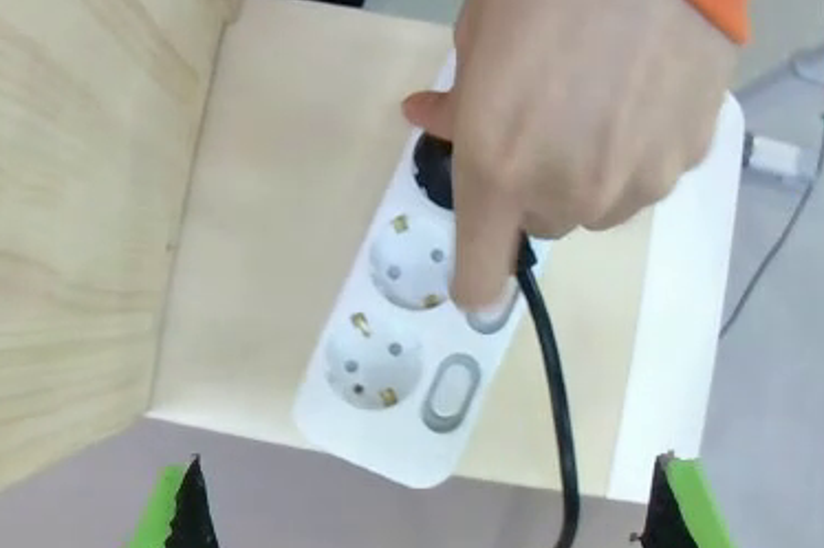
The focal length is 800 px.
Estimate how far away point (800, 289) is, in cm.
132.7
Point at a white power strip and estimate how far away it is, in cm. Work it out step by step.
Pixel: (399, 373)
Opposite edges: (345, 282), (505, 350)
Size in the image = √((505 - 345)² + (350 - 282)²) = 174 px
Actual size ≈ 6.6 cm
Depth = focal length × actual size / size in the image = 800 × 6.6 / 174 = 30.3 cm
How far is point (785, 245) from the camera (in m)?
1.33
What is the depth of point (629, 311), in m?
0.35
